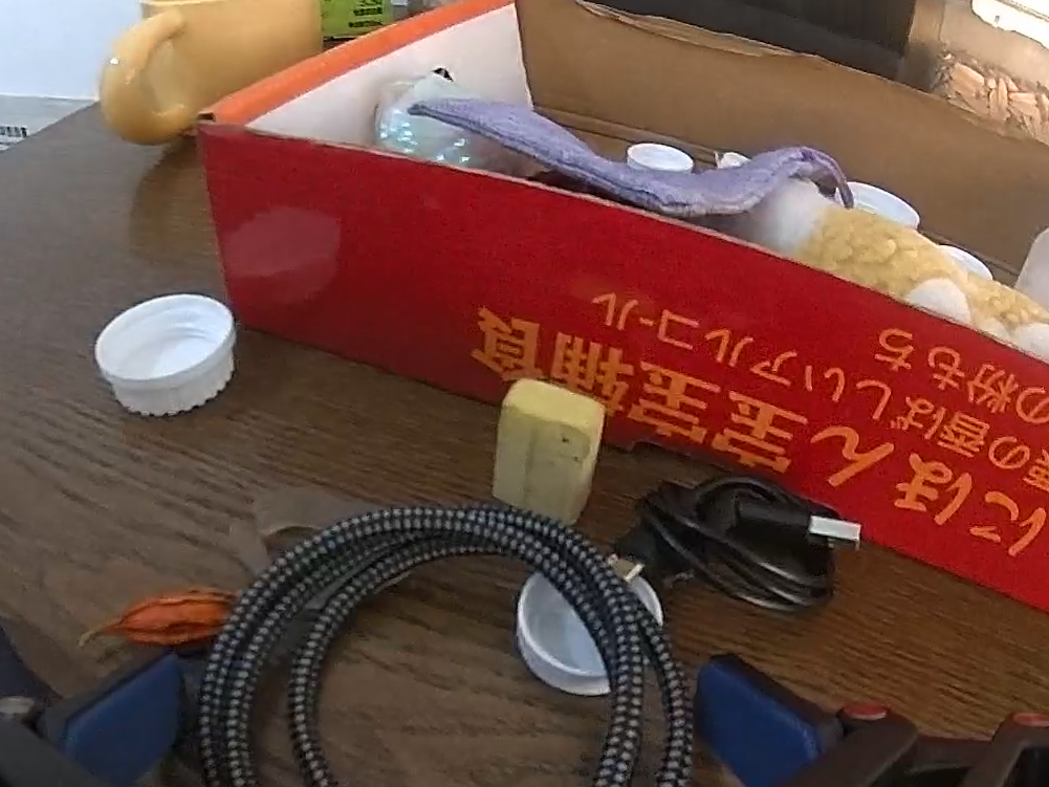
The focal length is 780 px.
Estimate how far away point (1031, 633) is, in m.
0.161
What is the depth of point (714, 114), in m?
0.330
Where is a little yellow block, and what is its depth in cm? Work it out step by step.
Location: (548, 424)
Endpoints: (498, 439), (595, 461)
Apparent size = sqrt((595 - 498)^2 + (461 - 439)^2) = 99 px
Physical size: about 2.3 cm
Depth = focal length * physical size / apparent size = 780 * 2.3 / 99 = 18.1 cm
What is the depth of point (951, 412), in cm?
14.6
